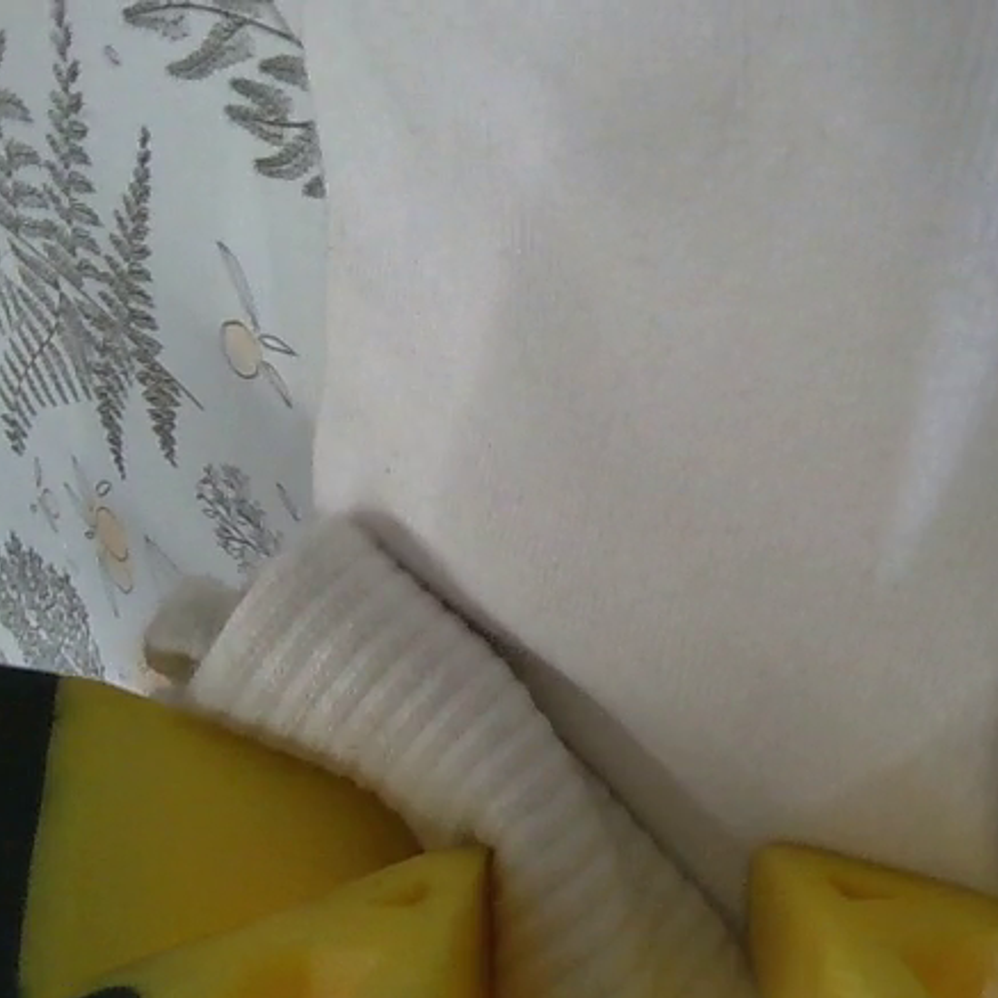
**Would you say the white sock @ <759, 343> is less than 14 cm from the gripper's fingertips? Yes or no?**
Yes

